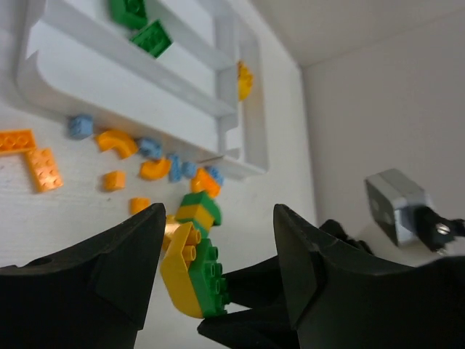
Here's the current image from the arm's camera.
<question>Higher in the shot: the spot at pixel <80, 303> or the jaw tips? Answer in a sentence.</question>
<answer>In the shot, the jaw tips appear higher than the spot at pixel <80, 303>.</answer>
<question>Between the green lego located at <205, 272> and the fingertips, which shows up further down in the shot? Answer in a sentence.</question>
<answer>In the shot, the green lego located at <205, 272> appears further down.</answer>
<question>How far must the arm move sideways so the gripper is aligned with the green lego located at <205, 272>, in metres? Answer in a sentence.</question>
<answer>The lateral move that lines the hand up with the green lego located at <205, 272> is 0.012 m left.</answer>
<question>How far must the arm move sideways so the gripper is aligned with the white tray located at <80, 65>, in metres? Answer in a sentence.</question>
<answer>The lateral move that lines the hand up with the white tray located at <80, 65> is 0.135 m left.</answer>
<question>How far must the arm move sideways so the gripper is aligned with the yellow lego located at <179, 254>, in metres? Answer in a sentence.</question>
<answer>The lateral move that lines the hand up with the yellow lego located at <179, 254> is 0.026 m left.</answer>
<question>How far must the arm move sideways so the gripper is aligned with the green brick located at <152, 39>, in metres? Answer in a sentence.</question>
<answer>The lateral move that lines the hand up with the green brick located at <152, 39> is 0.087 m left.</answer>
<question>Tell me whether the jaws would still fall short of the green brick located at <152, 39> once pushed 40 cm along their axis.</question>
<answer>no</answer>
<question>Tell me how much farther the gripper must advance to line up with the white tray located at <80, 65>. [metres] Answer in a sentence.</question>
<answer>The approach-axis offset between the TCP and the white tray located at <80, 65> is 0.162 m.</answer>
